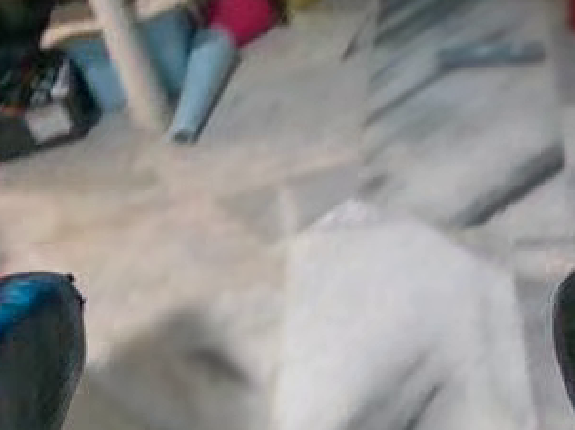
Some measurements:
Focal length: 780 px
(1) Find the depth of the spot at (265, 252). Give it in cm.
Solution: Somewhere near 115.1 cm.
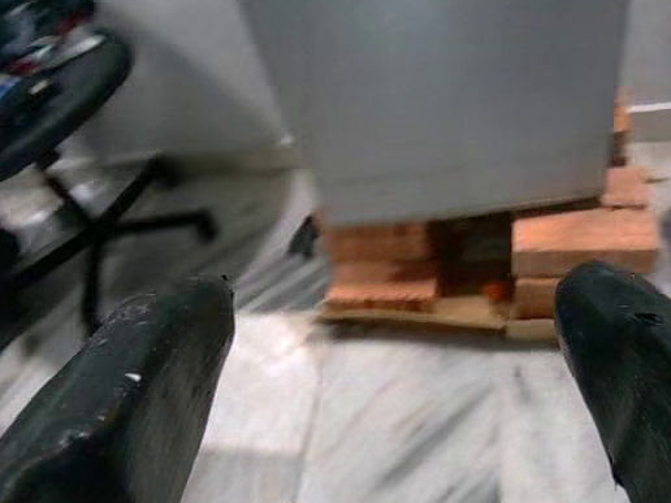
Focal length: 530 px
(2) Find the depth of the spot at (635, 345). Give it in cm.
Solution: Somewhere near 7.1 cm.
